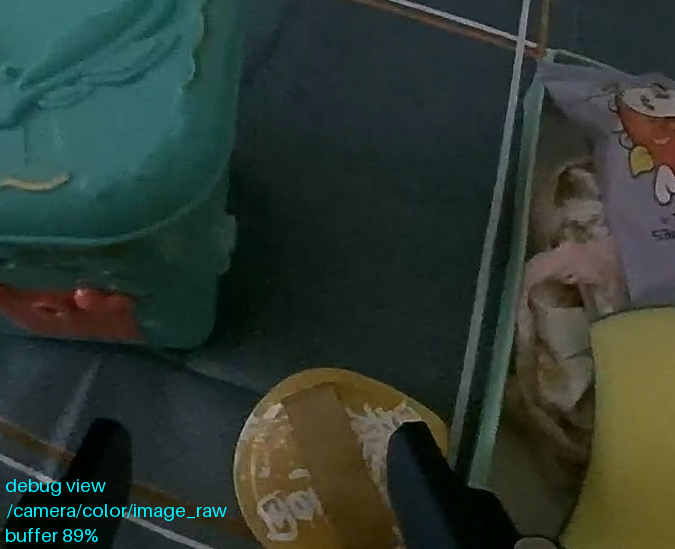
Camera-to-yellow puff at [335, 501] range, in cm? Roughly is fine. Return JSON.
{"estimate_cm": 14}
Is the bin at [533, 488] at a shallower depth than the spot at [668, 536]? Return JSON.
{"estimate": false}
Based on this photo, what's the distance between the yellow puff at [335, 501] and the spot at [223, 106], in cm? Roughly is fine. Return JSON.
{"estimate_cm": 9}
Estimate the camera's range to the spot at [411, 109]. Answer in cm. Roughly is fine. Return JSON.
{"estimate_cm": 21}
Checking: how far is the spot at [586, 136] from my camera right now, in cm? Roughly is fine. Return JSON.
{"estimate_cm": 18}
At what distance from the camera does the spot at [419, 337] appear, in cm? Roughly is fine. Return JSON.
{"estimate_cm": 18}
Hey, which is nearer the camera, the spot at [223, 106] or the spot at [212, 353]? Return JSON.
{"estimate": "spot at [223, 106]"}
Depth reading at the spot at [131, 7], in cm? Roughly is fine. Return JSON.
{"estimate_cm": 10}
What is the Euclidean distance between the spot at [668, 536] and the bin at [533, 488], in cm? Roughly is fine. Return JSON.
{"estimate_cm": 6}
